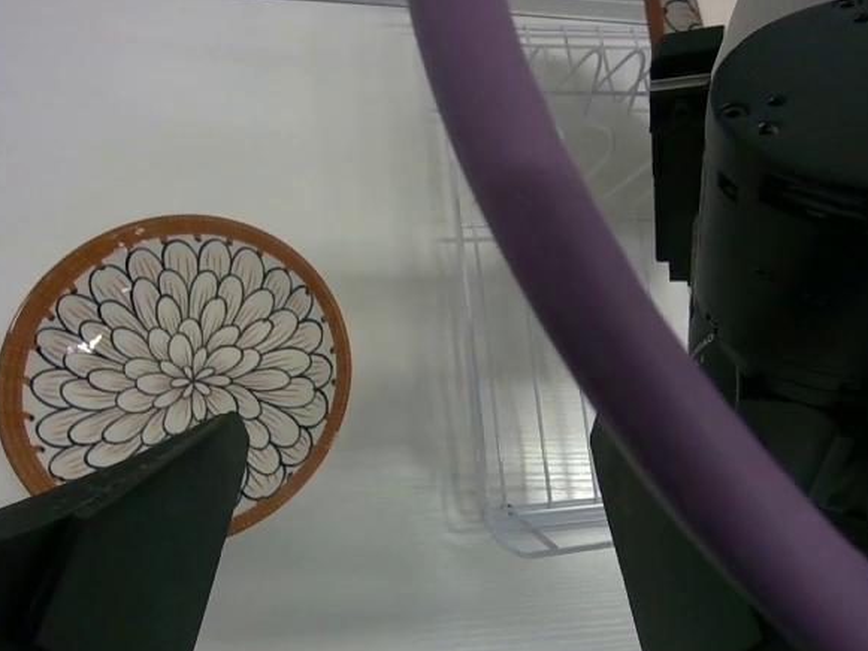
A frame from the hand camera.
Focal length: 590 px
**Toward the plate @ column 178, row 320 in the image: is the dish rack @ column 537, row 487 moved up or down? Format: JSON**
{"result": "up"}

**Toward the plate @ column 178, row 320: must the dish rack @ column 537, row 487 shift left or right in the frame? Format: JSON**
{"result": "left"}

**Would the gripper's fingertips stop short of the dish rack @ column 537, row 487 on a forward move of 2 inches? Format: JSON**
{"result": true}

